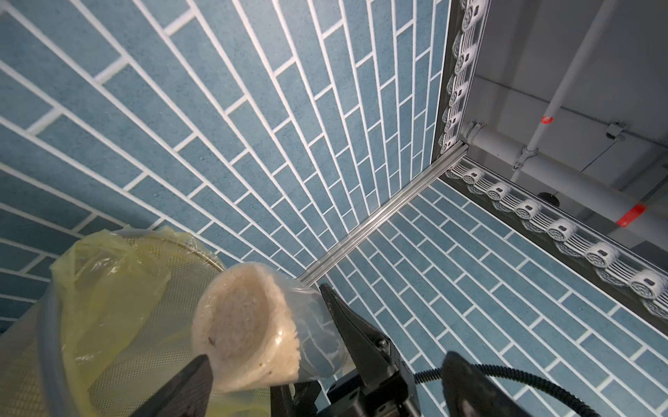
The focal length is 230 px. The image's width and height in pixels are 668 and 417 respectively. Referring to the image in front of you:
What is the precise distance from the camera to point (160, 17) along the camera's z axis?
23.8cm

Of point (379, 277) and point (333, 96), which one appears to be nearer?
point (333, 96)

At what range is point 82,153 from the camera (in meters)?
0.27

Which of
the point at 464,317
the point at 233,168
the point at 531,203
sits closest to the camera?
the point at 233,168

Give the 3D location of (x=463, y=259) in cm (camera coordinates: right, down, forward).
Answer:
(36.6, 9.0, 62.3)

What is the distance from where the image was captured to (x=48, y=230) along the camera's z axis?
29.4cm

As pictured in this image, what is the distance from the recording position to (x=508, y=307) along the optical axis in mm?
546

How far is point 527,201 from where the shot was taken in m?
0.64

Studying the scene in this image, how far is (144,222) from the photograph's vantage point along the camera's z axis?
353mm

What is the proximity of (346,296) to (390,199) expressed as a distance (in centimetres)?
31.2

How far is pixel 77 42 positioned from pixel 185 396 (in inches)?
12.45

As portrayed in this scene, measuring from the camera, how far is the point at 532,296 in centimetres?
54.0

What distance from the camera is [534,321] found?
20.49 inches

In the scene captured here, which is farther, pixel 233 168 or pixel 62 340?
pixel 233 168

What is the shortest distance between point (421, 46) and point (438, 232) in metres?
0.44

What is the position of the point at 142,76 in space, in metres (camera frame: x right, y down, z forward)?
(-0.202, -0.152, 0.257)

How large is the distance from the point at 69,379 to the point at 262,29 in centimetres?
35.3

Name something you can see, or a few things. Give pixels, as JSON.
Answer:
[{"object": "clear jar", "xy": [310, 325]}]
